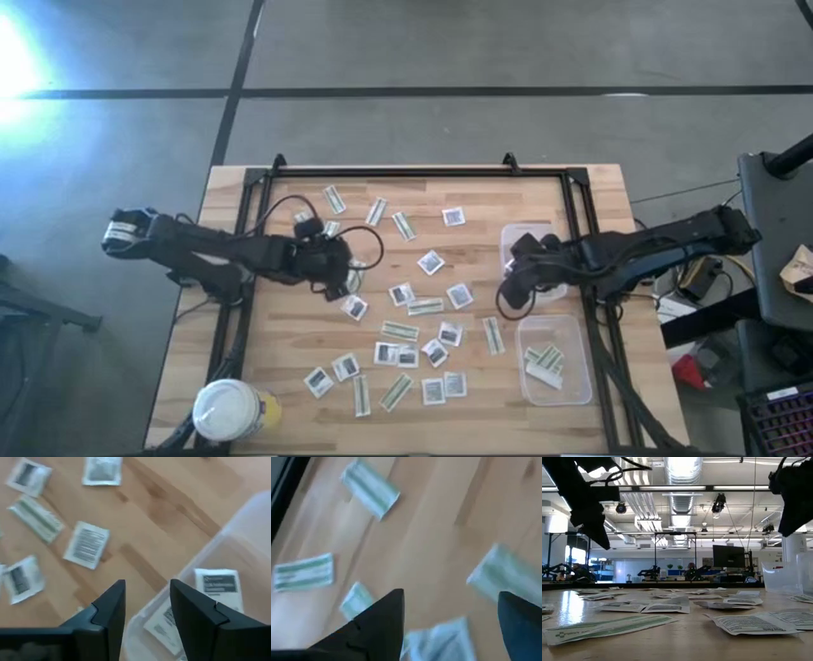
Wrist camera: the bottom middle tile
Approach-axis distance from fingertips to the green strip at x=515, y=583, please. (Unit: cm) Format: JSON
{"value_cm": 8.9}
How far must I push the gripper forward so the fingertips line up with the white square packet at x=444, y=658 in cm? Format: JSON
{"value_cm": 7.5}
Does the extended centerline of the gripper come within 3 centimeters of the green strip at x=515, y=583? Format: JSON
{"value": false}
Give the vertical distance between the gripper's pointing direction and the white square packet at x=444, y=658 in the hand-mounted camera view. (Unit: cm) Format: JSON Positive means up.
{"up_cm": -9.8}
